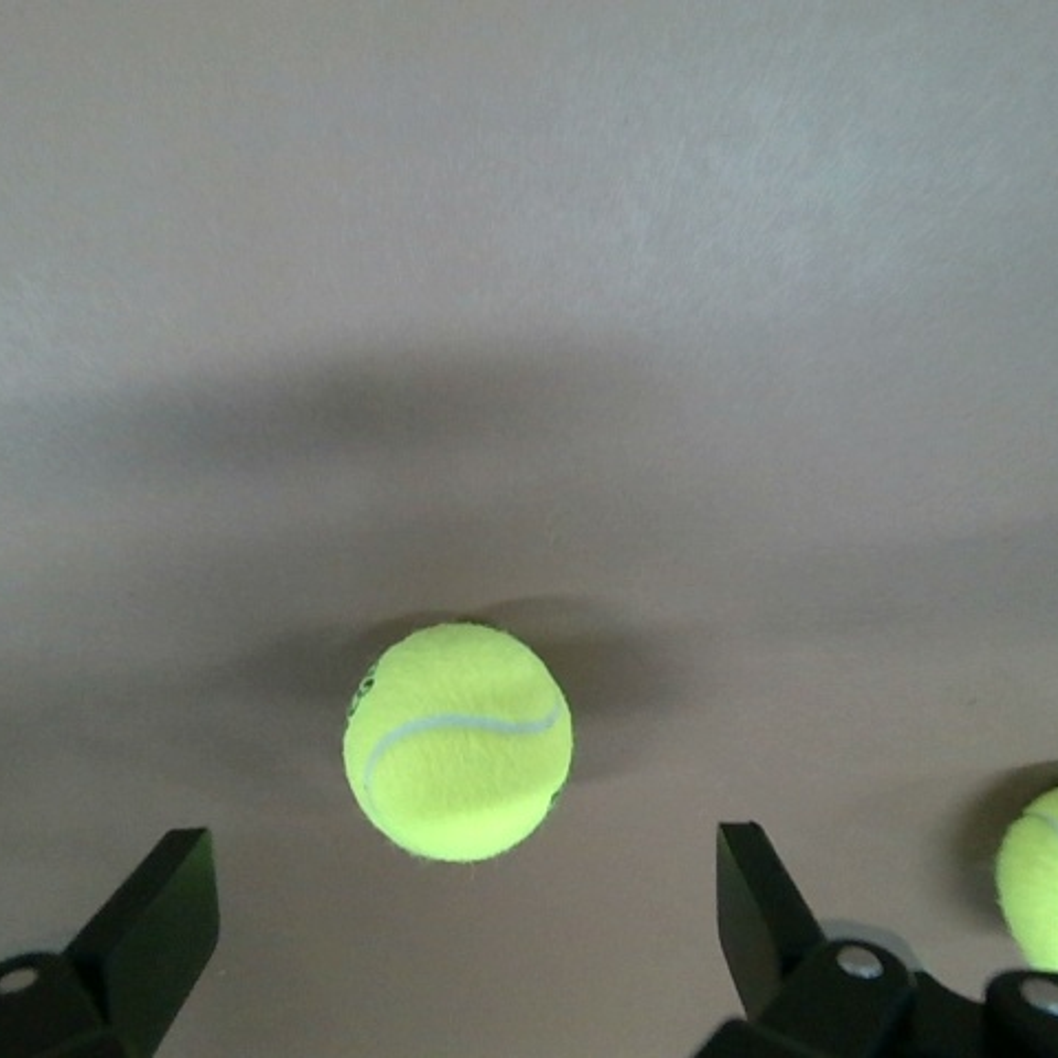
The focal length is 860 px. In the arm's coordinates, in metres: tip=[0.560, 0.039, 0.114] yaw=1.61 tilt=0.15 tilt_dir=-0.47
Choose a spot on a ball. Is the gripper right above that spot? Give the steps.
Ball: pixel (457, 748)
Spot straight below the gripper: (504, 668)
Gap right in the image ≈ -0.012 m
Gap up in the image ≈ -0.015 m
Image right, in the arm's axes = (cos(yaw), sin(yaw)) = (cos(1.61), sin(1.61)) = (-0.039, 0.999)
Image up, in the arm's axes = (-sin(yaw), cos(yaw)) = (-0.999, -0.039)
Move = gap right × image right + gap up × image up = -0.012 × (-0.039, 0.999) + (-0.015) × (-0.999, -0.039) = (0.015, -0.011) m
New position = tip + move = (0.560, 0.039) + (0.015, -0.011) = (0.575, 0.028) m
Length of the move = √(0.015² + (-0.011)²) = 0.019 m
Lined up (within 0.02 m)? 0.019 < 0.02, so yes
